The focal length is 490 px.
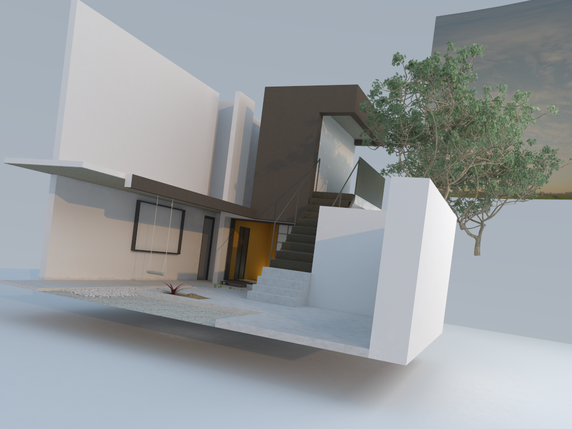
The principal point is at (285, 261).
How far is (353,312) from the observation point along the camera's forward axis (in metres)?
10.6

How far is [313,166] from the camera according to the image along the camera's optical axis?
44.0ft

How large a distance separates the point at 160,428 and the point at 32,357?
3.02 m

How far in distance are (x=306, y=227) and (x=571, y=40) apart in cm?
1640

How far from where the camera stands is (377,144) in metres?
16.1

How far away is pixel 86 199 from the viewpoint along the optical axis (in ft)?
35.9

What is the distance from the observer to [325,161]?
14289 mm

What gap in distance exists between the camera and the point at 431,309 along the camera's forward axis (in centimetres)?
790

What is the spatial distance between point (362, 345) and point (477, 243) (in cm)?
1274

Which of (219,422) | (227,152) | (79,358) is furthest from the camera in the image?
(227,152)

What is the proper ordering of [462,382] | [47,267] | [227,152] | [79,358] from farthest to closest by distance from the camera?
[227,152]
[47,267]
[462,382]
[79,358]

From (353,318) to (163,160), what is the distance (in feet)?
22.8

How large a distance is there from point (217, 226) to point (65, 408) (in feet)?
36.4

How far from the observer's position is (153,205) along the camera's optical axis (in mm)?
12994

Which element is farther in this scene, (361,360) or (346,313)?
(346,313)

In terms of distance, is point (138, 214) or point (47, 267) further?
point (138, 214)

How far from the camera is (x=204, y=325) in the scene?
1114 centimetres

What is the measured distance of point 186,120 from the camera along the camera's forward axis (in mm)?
13853

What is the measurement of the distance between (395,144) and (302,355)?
6271 mm

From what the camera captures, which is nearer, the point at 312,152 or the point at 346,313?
the point at 346,313

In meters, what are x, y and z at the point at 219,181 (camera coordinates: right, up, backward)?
(-2.15, 2.55, -15.87)

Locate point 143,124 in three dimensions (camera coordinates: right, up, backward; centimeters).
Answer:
(-355, 342, -1231)

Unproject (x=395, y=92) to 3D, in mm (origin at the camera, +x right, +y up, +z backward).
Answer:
(2212, 3417, -9991)
